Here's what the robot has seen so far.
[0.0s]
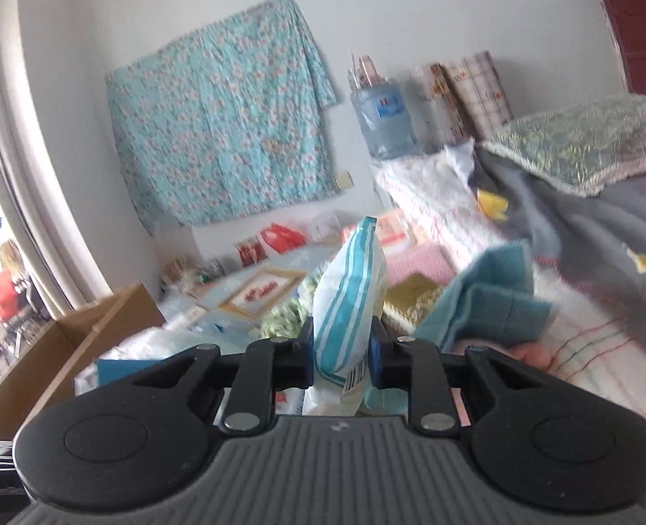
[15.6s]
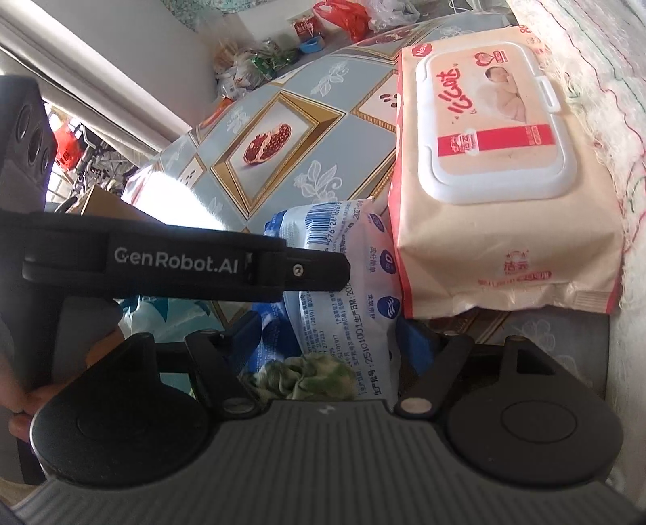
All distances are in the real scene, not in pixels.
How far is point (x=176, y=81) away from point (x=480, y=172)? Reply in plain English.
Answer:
Best guess: 5.0 feet.
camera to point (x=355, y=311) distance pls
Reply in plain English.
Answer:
Roughly 0.4 feet.
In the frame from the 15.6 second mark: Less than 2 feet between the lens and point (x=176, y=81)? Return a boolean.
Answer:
False
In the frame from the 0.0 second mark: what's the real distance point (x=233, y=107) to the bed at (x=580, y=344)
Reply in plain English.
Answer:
Close to 5.6 feet.
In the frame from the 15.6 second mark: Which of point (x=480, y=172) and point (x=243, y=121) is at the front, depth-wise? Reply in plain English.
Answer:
Looks like point (x=480, y=172).
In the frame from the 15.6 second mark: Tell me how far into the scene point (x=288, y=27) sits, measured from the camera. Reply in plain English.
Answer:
Point (x=288, y=27) sits about 4.0 feet away.
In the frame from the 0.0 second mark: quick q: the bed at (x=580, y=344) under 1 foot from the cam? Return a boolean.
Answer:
True
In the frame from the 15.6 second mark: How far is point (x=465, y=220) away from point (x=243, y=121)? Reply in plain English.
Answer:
Around 1.0 feet.
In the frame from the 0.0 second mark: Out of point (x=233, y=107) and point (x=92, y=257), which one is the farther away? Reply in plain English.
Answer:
I think point (x=233, y=107).
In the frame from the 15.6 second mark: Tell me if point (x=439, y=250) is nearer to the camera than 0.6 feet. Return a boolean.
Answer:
True
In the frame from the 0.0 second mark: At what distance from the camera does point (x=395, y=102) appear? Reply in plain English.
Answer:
About 4.4 feet from the camera.
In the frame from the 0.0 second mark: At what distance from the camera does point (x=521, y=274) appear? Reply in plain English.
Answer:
0.6 feet.
